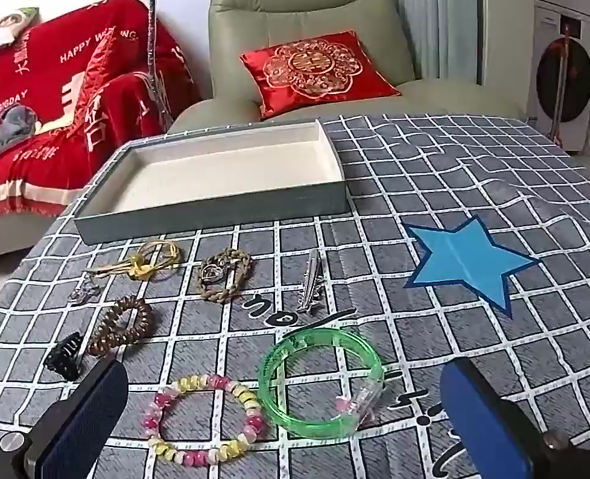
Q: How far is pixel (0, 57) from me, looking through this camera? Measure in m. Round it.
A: 1.22 m
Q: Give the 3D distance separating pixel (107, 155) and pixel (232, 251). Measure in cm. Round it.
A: 85 cm
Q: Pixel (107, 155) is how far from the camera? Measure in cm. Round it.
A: 97 cm
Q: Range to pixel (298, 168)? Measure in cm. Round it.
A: 46 cm
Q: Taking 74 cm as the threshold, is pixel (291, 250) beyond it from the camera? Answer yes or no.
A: No
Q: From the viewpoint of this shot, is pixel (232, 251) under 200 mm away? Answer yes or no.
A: No
